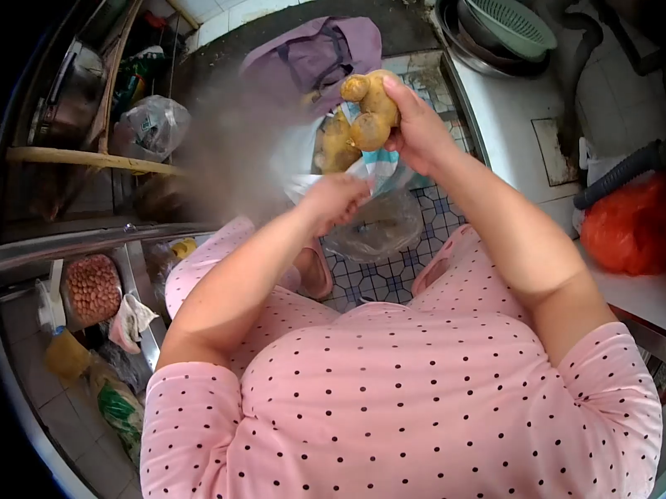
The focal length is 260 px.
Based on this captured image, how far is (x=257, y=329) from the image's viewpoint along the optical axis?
13.73 inches

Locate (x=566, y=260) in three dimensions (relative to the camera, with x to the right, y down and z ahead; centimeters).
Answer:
(23.5, 1.1, 18.1)

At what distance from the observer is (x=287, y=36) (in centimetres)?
43.1

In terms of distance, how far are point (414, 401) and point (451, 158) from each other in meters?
0.231

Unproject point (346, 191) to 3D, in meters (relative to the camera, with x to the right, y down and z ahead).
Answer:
(0.017, -0.078, 0.342)

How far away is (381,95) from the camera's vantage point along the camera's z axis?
0.236m

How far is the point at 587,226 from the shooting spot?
305 millimetres

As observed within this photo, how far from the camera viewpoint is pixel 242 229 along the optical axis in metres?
0.474

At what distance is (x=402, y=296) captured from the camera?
725 millimetres

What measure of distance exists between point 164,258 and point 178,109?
1.267 ft

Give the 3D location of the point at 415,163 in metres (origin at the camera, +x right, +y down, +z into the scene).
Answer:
(0.095, -0.101, 0.278)

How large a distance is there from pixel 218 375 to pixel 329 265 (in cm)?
56.7

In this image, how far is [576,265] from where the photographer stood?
0.173 metres

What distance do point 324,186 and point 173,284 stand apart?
264 millimetres

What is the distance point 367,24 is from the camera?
37.6cm

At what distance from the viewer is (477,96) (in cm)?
51.5

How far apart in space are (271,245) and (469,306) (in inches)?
10.70

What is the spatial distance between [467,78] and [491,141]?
19.4cm
